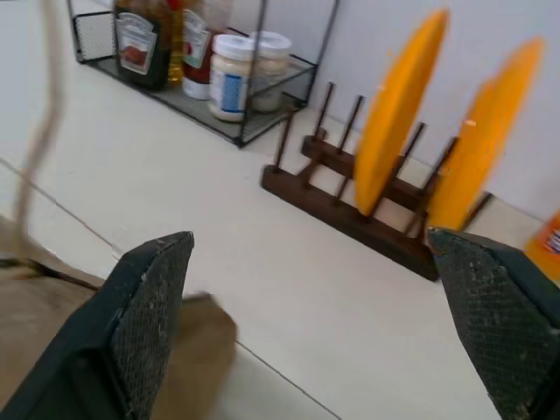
Which one's nearer, point column 275, row 209 or point column 282, row 108?
(1) point column 282, row 108 (2) point column 275, row 209
Answer: (2)
Work out how far point column 522, row 376 is from point column 282, row 108.
(1) 257 millimetres (2) 484 millimetres (3) 914 millimetres
Answer: (2)
Compared to point column 522, row 376, how much farther from the lens is point column 176, row 38?
(1) 828 millimetres (2) 387 millimetres
Answer: (2)
How far back from the lens is point column 161, row 246?
(1) 177 millimetres (2) 84 millimetres
Answer: (2)
Work out which of point column 269, row 189 and point column 442, row 245 is closer to the camera.
(1) point column 442, row 245 (2) point column 269, row 189
Answer: (1)
